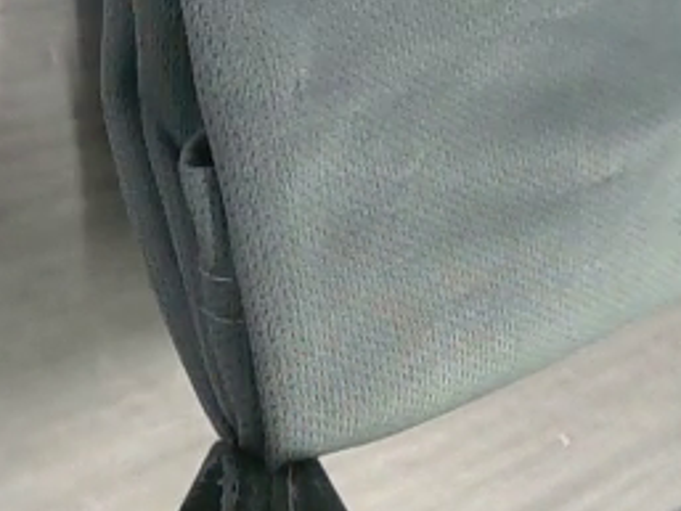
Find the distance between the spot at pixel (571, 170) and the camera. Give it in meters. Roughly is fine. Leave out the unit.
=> 0.18
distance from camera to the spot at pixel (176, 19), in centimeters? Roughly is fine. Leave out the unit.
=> 13
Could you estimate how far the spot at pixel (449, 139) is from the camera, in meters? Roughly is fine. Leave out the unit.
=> 0.16
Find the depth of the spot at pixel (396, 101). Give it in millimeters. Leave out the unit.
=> 153
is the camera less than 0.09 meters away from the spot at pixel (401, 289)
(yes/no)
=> No
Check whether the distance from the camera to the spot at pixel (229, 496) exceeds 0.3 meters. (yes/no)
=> No
